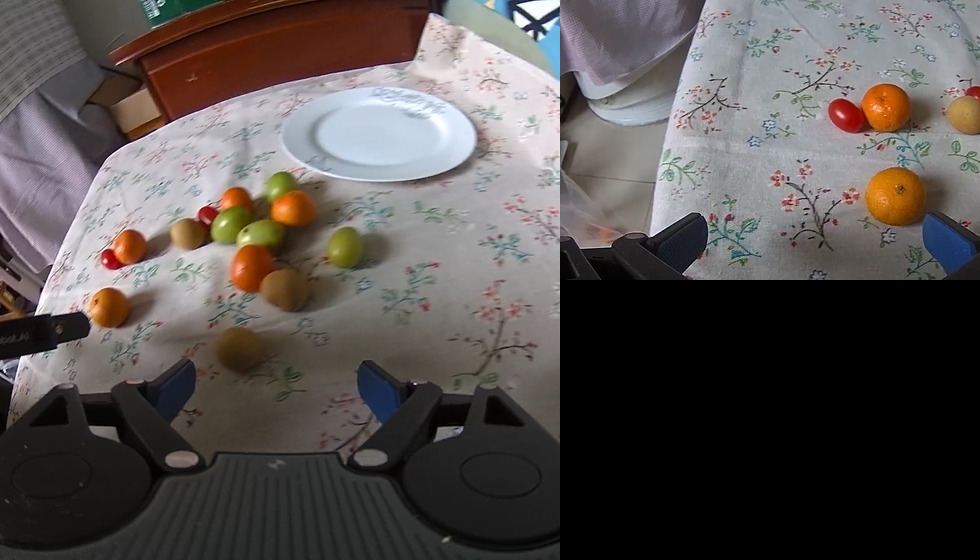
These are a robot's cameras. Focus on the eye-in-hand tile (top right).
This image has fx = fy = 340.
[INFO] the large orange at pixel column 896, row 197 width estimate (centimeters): 3.5
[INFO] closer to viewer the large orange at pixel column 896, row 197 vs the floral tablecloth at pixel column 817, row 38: large orange
